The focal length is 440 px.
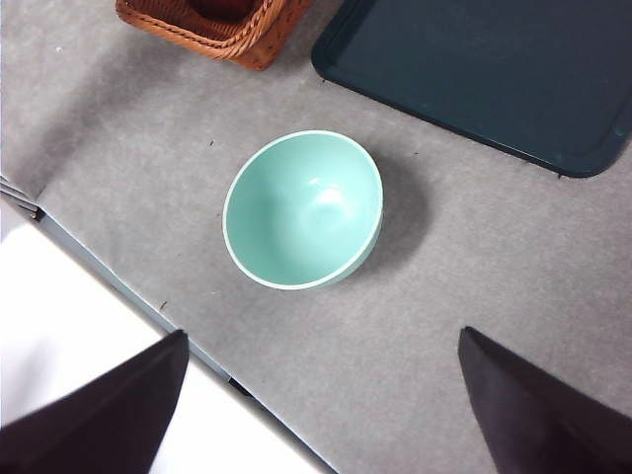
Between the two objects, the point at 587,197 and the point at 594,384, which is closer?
the point at 594,384

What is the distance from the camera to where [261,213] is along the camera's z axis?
354 millimetres

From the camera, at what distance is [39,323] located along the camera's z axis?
427 mm

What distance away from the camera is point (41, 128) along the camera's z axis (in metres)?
0.520

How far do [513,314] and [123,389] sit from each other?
0.264m

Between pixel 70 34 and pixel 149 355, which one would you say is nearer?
pixel 149 355

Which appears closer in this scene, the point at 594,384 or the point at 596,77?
the point at 594,384

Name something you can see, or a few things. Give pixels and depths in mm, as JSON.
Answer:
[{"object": "teal bowl", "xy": [303, 208], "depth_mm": 366}]

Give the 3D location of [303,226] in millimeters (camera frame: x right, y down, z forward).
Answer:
(-16, -7, 362)

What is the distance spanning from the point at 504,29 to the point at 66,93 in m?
0.478

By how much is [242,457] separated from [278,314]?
4.12 inches

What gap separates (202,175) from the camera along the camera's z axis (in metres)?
0.420

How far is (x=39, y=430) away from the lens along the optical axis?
7.5 centimetres

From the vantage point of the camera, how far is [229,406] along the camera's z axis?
1.110ft

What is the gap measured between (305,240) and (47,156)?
0.340 meters

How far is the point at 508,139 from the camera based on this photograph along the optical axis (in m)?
0.330

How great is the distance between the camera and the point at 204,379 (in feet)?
1.154

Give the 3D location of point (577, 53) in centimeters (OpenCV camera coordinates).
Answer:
(18.9, -13.6, 33.3)
